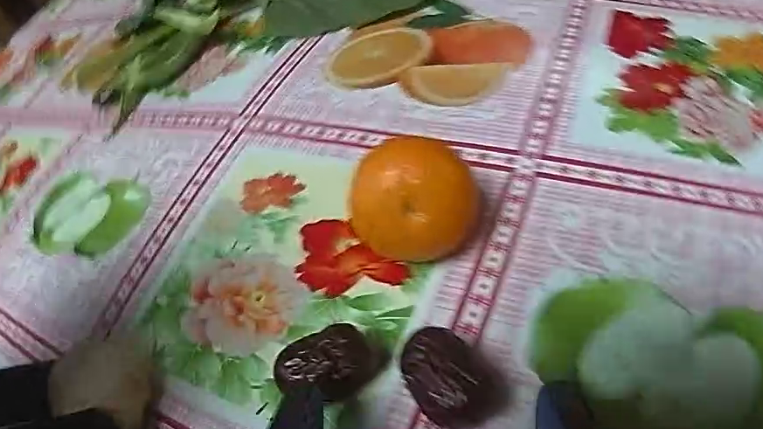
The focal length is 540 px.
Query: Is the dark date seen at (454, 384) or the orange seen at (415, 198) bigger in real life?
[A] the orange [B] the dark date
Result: A
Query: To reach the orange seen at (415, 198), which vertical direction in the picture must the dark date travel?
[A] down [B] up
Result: B
